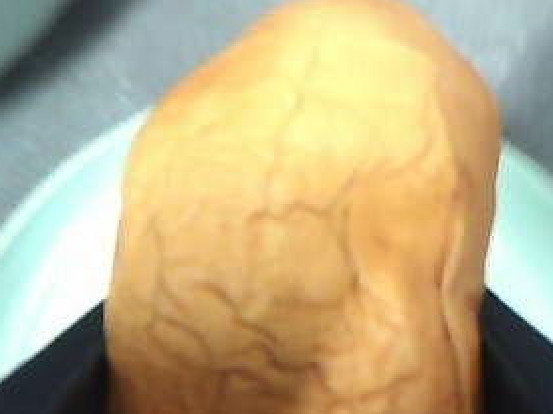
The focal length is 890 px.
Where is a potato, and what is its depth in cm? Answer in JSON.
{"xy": [298, 282], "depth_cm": 9.0}
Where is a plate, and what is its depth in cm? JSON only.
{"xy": [42, 272], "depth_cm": 26.9}
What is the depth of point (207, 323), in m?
0.09
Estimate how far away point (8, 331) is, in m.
0.27
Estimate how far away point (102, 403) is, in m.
0.10
